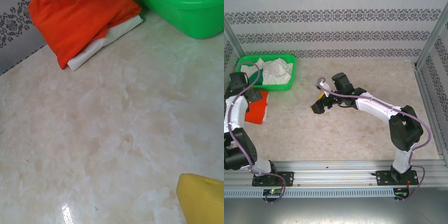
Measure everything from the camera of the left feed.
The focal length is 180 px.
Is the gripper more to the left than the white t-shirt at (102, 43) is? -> yes
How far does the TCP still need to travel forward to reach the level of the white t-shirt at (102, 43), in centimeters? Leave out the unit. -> 34.7
